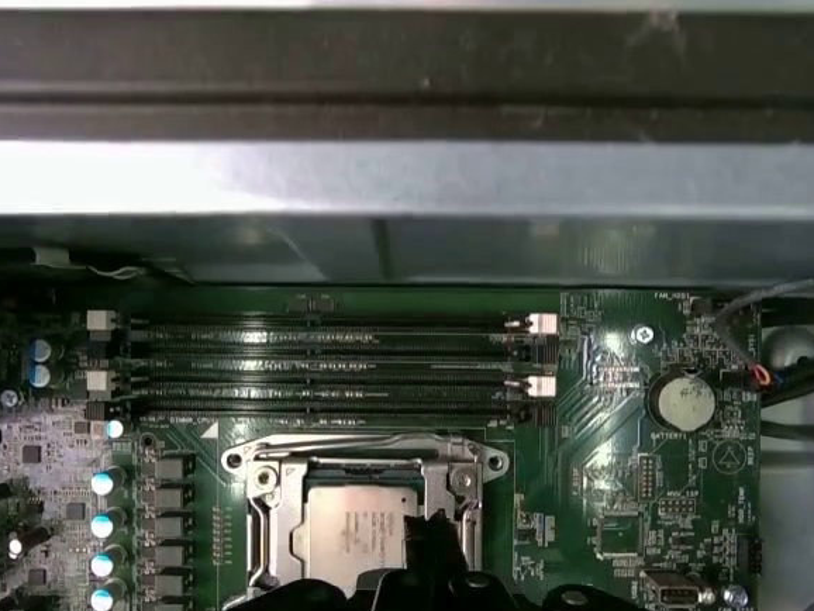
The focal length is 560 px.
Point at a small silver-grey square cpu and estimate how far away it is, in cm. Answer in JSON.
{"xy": [361, 532], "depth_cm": 19.3}
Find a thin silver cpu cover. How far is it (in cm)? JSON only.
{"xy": [361, 455], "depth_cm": 19.9}
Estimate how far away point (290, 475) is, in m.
0.195
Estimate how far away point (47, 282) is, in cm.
19.8
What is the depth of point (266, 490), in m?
0.196
